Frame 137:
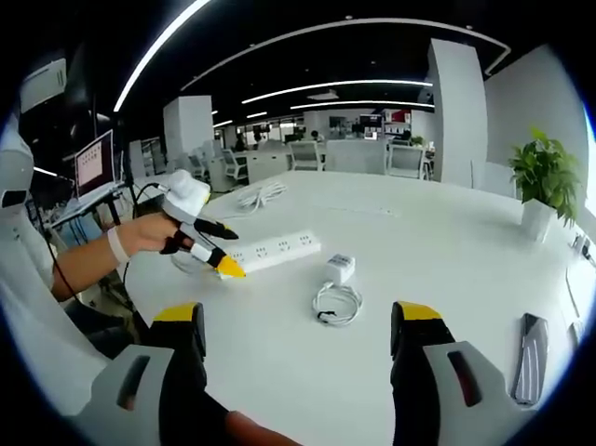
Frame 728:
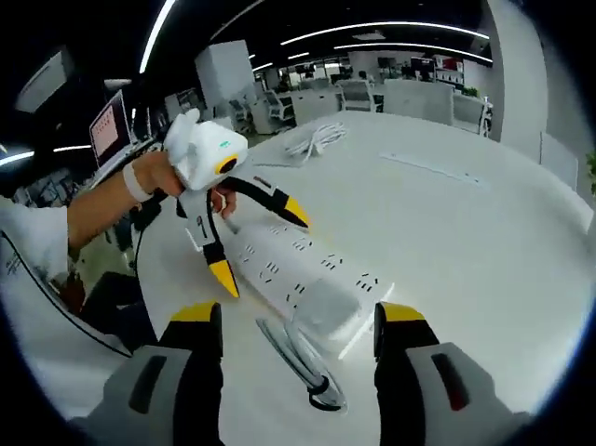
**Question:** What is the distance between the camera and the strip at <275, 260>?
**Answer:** 22.6 centimetres

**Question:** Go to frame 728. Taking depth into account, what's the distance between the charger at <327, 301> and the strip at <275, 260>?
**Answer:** 8.0 centimetres

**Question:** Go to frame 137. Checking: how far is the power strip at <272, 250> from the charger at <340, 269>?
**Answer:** 13.9 centimetres

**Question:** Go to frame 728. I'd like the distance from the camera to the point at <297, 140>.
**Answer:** 62.8 centimetres

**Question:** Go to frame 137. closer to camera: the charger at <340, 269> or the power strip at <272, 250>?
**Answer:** the charger

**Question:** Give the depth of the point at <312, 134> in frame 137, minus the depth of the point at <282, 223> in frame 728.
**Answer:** 471.4 centimetres

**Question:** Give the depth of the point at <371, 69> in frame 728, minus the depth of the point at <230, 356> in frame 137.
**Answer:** 351.3 centimetres

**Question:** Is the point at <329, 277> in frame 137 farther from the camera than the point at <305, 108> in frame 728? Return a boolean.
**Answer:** false

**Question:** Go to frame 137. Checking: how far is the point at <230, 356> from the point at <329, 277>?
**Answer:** 18.4 centimetres

